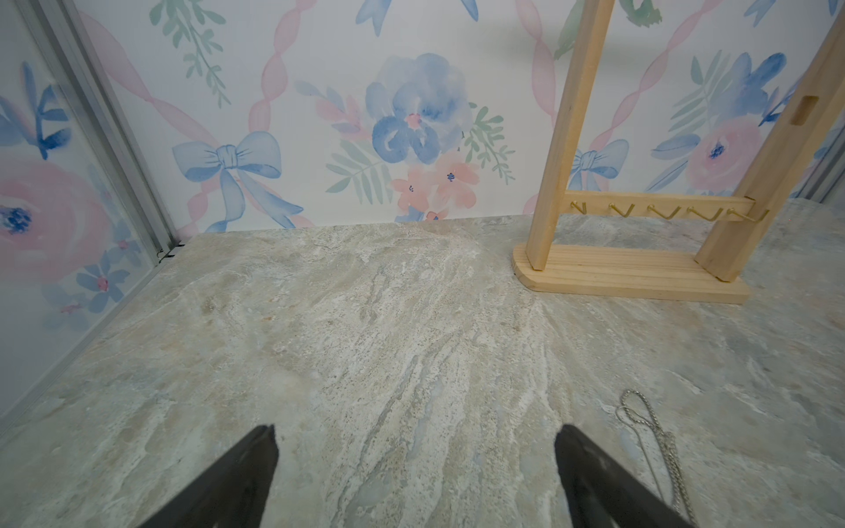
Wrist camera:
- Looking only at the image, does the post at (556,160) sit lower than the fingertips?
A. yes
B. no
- B.
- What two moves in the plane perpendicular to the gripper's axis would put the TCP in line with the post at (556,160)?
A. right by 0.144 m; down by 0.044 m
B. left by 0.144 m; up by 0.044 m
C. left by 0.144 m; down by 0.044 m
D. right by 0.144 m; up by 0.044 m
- D.
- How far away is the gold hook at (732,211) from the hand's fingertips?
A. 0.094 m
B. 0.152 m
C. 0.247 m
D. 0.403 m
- D.
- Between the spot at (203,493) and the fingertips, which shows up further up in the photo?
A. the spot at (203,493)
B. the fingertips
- B.
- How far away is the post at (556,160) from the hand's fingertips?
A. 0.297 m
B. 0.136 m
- A.
